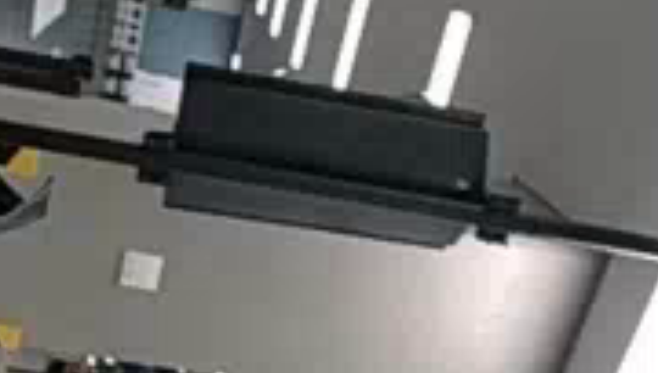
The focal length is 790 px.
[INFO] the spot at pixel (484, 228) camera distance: 1.81 metres
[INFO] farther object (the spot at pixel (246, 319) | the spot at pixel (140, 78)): the spot at pixel (140, 78)
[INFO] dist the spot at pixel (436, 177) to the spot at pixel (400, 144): 0.11 metres
